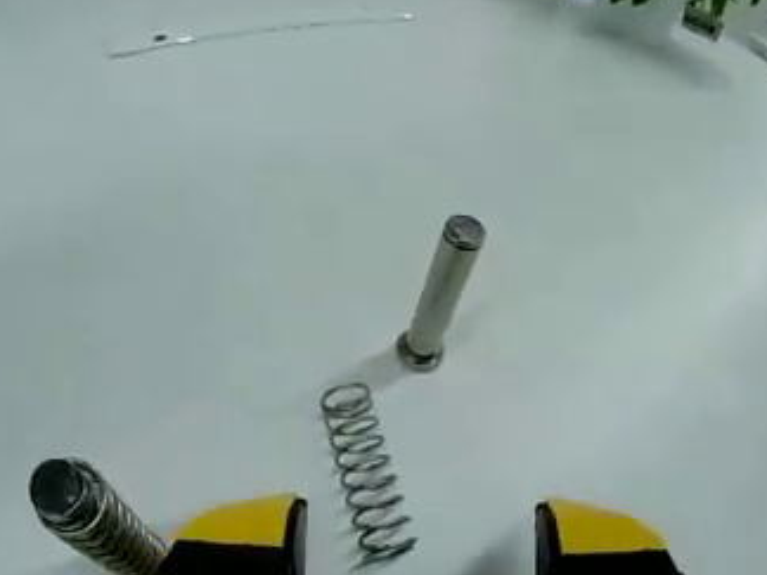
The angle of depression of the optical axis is 46°.
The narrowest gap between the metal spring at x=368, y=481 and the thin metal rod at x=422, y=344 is 19 mm.
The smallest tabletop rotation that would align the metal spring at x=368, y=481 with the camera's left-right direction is 76°.
